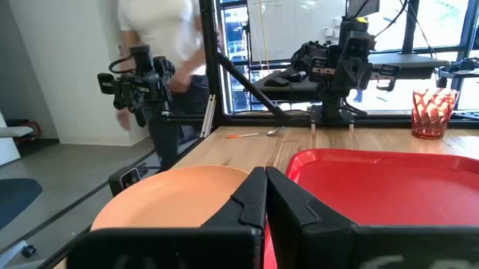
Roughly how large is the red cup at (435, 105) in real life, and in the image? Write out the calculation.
Physical span ≈ 12.2 cm
Edges: (434, 138), (436, 88)
Span in the image = √((436 − 434)² + (138 − 88)²) = 50 px
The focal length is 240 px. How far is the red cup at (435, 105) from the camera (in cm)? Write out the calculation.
Depth = focal length × physical span ÷ span in the image = 240 × 12.2 ÷ 50 = 58.6 cm
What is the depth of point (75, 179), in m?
2.395
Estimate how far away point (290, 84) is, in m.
1.098
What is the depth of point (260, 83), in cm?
114.9
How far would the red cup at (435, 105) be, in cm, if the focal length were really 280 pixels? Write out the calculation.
Depth = focal length × physical span ÷ span in the image = 280 × 12.2 ÷ 50 = 68.3 cm
